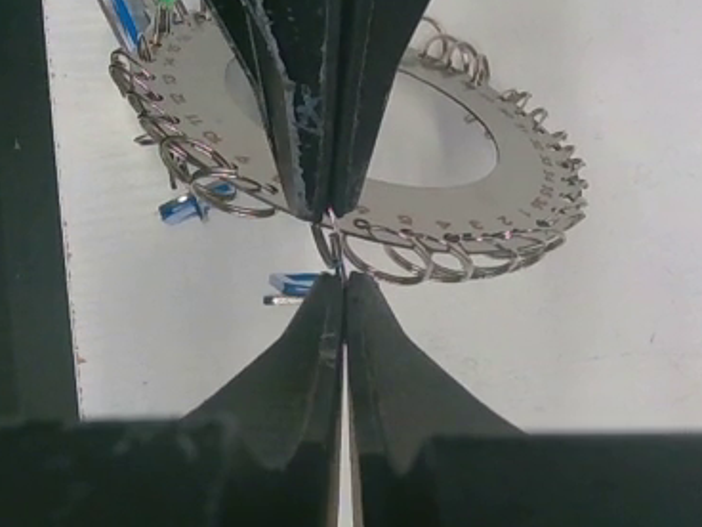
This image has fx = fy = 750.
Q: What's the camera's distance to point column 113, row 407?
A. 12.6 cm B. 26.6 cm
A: B
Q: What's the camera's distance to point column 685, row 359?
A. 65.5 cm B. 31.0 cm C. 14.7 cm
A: B
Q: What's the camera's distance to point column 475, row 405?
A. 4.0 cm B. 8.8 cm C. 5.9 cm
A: B
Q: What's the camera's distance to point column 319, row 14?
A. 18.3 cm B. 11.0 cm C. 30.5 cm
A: B
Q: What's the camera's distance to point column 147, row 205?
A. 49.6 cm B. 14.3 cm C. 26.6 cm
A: C
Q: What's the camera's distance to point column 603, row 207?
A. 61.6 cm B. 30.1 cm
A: B
